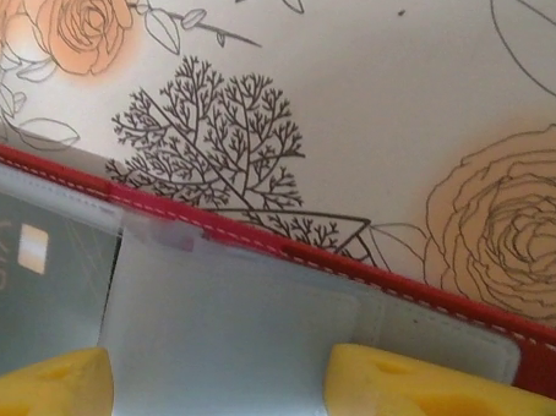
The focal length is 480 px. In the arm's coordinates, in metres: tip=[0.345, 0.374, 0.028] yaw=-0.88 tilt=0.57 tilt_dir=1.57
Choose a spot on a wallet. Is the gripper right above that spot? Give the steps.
Wallet: pixel (218, 315)
Going straight down, the gripper lands at: (234, 357)
Error right in the picture ≈ -0.003 m
Error up in the picture ≈ 0.009 m
Picture right, in the arm's axes = (cos(yaw), sin(yaw)) = (cos(-0.88), sin(-0.88)) = (0.637, -0.771)
Picture up, in the arm's axes = (-sin(yaw), cos(yaw)) = (0.771, 0.637)
Move = error right * picture right + error up * picture up = -0.003 * (0.637, -0.771) + 0.009 * (0.771, 0.637) = (0.005, 0.008) m
New position = tip + move = (0.345, 0.374) + (0.005, 0.008) = (0.350, 0.382) m
Length of the move = sqrt(0.005^2 + 0.008^2) = 0.009 m
Lined up (within 0.02 m)? 0.009 < 0.02, so yes
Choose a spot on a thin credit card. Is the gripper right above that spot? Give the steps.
Thin credit card: pixel (31, 278)
Going straight down, the gripper lands at: (234, 357)
Error right in the picture ≈ -0.054 m
Error up in the picture ≈ 0.011 m
Picture right, in the arm's axes = (cos(yaw), sin(yaw)) = (cos(-0.88), sin(-0.88)) = (0.637, -0.771)
Picture up, in the arm's axes = (-sin(yaw), cos(yaw)) = (0.771, 0.637)
Move = error right * picture right + error up * picture up = -0.054 * (0.637, -0.771) + 0.011 * (0.771, 0.637) = (-0.026, 0.049) m
New position = tip + move = (0.345, 0.374) + (-0.026, 0.049) = (0.319, 0.423) m
Length of the move = sqrt((-0.026)^2 + 0.049^2) = 0.055 m
Lined up (within 0.02 m)? 0.055 >= 0.02, so no
